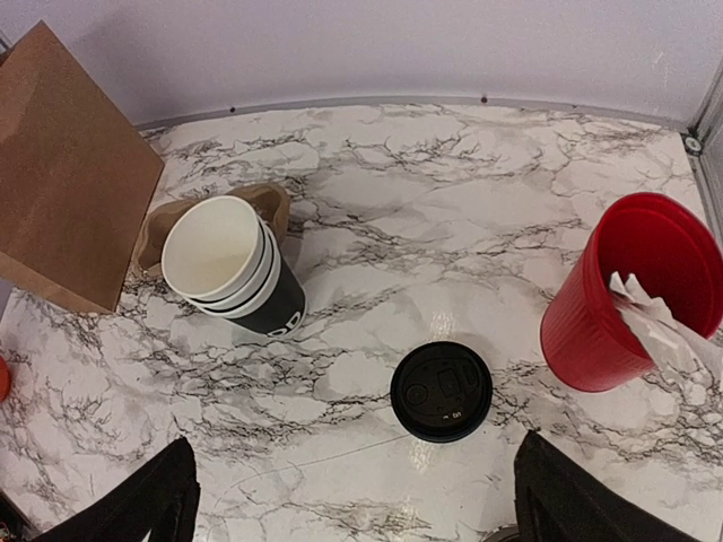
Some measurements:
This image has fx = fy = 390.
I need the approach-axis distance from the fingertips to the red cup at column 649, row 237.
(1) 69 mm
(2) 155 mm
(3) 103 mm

2

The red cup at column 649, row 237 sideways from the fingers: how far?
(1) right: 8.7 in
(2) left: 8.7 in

1

